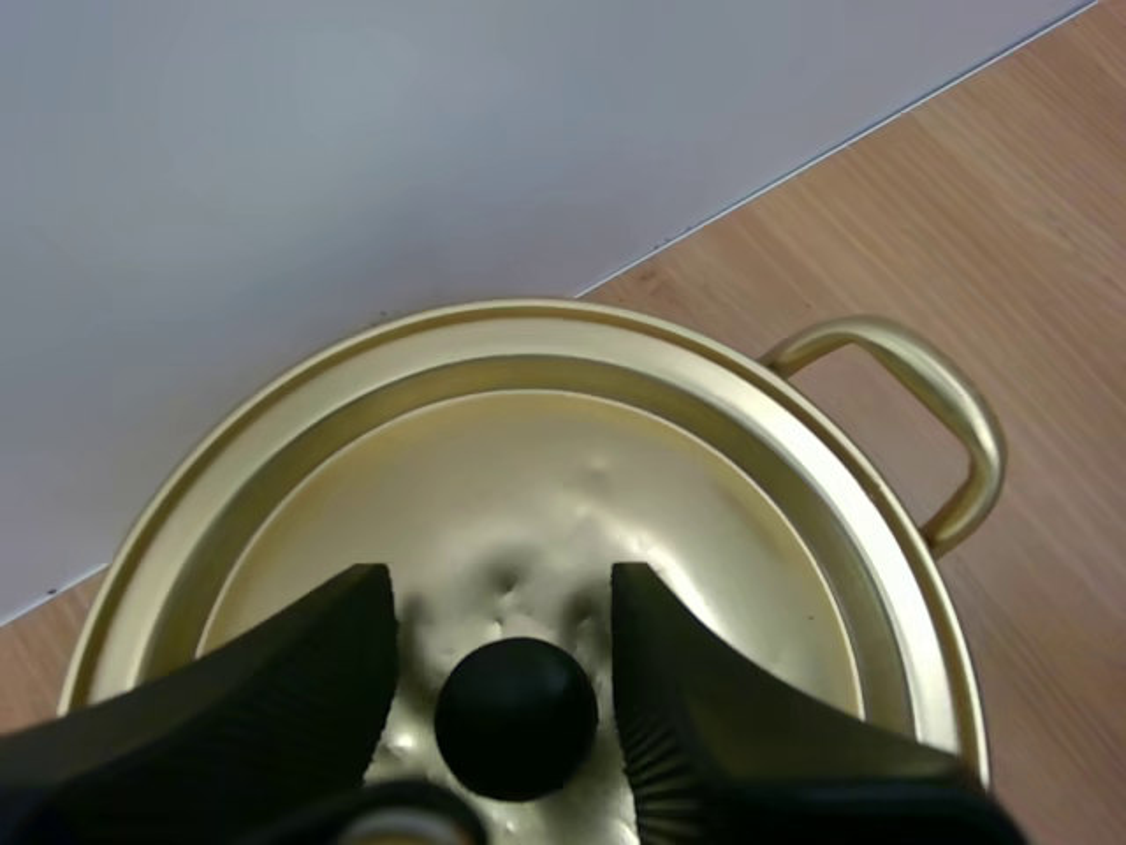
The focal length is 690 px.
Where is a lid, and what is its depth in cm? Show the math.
Pixel: (495, 449)
Edge pixels: (184, 462), (976, 700)
Apparent span = sqrt((976 - 184)^2 + (700 - 462)^2) = 827 px
Real span: about 16.5 cm
Depth = focal length * real span / apparent span = 690 * 16.5 / 827 = 13.8 cm
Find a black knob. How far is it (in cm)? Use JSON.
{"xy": [495, 743], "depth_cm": 11.0}
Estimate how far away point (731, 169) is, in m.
0.228
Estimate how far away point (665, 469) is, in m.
0.149
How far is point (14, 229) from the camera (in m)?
0.104
